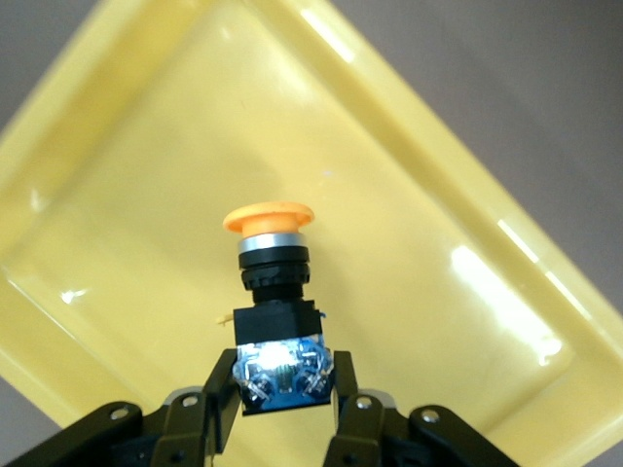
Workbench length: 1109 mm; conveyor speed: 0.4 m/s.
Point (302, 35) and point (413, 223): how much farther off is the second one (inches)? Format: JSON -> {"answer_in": 1.2}
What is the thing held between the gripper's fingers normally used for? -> It is pressed by hand to switch a machine or circuit on or off.
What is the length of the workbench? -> 1109 mm.
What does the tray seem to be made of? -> Shiny plastic.
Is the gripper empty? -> No, it's holding something.
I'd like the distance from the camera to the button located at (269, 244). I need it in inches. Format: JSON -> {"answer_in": 5.8}
